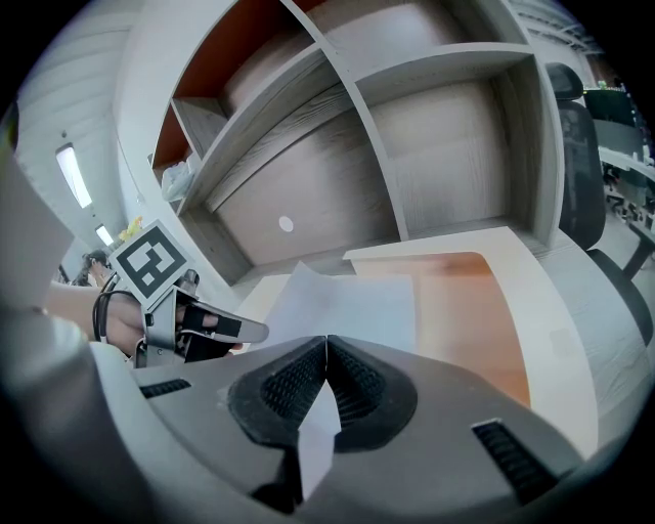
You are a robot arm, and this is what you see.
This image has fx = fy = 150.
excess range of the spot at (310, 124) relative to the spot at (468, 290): 0.093 m.
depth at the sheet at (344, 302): 0.245 m.
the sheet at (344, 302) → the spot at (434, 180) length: 0.286 m.
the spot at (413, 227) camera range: 0.312 m.
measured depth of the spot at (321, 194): 0.346 m.
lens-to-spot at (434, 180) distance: 0.241 m.
